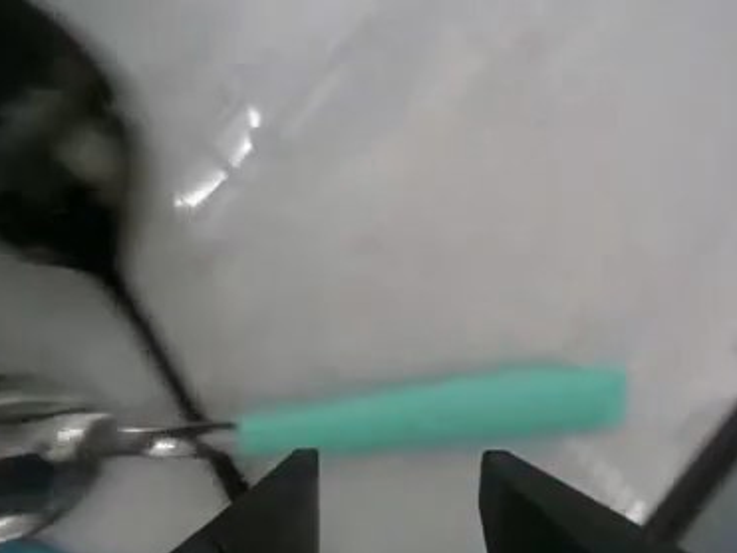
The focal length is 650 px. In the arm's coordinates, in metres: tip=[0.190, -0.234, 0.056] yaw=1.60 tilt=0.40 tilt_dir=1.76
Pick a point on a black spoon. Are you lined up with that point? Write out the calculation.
Black spoon: pixel (22, 122)
Where the gripper would land: (292, 377)
Offset right in the picture: about -0.053 m
Offset up in the picture: about 0.060 m
Picture right, in the arm's axes = (cos(yaw), sin(yaw)) = (cos(1.60), sin(1.60)) = (-0.029, 1.000)
Picture up, in the arm's axes = (-sin(yaw), cos(yaw)) = (-1.000, -0.029)
Move = offset right * picture right + offset up * picture up = -0.053 * (-0.029, 1.000) + 0.060 * (-1.000, -0.029) = (-0.058, -0.055) m
Goal = tip + move = (0.190, -0.234) + (-0.058, -0.055) = (0.132, -0.289) m
Length of the move = sqrt((-0.058)^2 + (-0.055)^2) = 0.080 m
Lined up (within 0.02 m)? 0.080 >= 0.02, so no
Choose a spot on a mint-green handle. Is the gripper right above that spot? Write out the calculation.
Mint-green handle: pixel (424, 406)
Where the gripper would land: (292, 377)
Offset right in the picture: about 0.037 m
Offset up in the picture: about -0.012 m
Picture right, in the arm's axes = (cos(yaw), sin(yaw)) = (cos(1.60), sin(1.60)) = (-0.029, 1.000)
Picture up, in the arm's axes = (-sin(yaw), cos(yaw)) = (-1.000, -0.029)
Move = offset right * picture right + offset up * picture up = 0.037 * (-0.029, 1.000) + (-0.012) * (-1.000, -0.029) = (0.011, 0.037) m
Goal = tip + move = (0.190, -0.234) + (0.011, 0.037) = (0.201, -0.197) m
Length of the move = sqrt(0.011^2 + 0.037^2) = 0.039 m
Lined up (within 0.02 m)? 0.039 >= 0.02, so no
